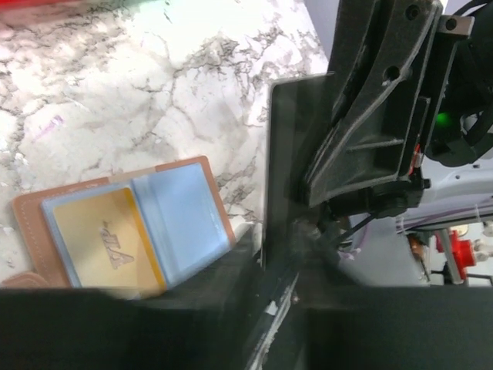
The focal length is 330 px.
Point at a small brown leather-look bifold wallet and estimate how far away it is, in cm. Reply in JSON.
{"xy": [123, 231], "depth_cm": 23.1}
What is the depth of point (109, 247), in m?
0.220
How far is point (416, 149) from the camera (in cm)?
20.9
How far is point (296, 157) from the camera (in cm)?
15.0
